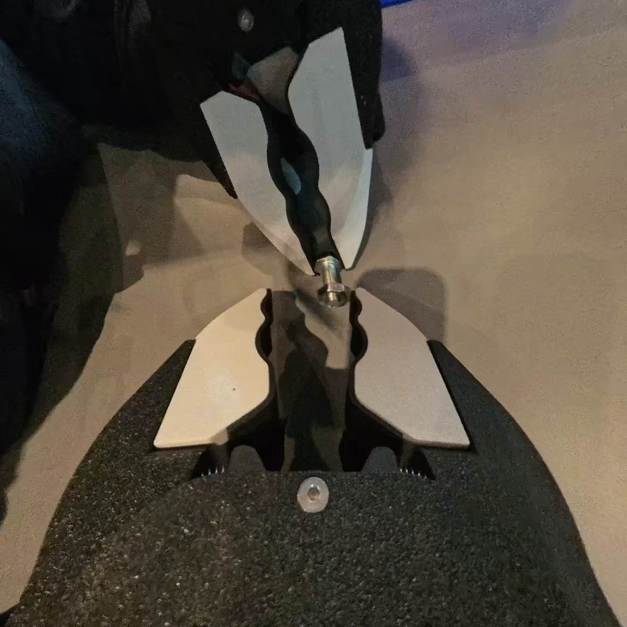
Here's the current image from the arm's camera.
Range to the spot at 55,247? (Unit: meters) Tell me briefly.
0.184m or so.
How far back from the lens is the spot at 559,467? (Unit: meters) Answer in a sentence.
That's 0.119m.
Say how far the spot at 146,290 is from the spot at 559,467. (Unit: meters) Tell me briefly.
Around 0.240m.
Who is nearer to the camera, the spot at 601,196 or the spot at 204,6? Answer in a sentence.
Pretty sure it's the spot at 204,6.
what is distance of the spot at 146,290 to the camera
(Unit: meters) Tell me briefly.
Looks like 0.170m.
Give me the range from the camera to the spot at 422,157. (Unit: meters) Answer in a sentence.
It's 0.176m away.
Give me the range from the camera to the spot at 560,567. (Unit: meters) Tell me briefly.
About 0.043m from the camera.
